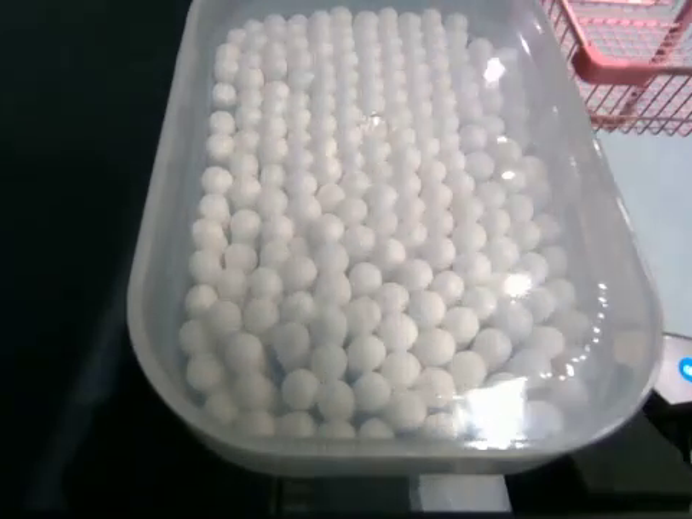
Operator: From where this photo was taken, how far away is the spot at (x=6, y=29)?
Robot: About 21.9 cm from the camera.
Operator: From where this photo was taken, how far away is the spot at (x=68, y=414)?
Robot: About 14.6 cm from the camera.
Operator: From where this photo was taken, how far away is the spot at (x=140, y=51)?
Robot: About 22.3 cm from the camera.
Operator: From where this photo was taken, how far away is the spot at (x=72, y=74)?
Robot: About 21.0 cm from the camera.
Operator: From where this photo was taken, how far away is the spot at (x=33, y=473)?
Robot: About 13.6 cm from the camera.
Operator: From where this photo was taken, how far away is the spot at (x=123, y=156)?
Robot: About 19.3 cm from the camera.
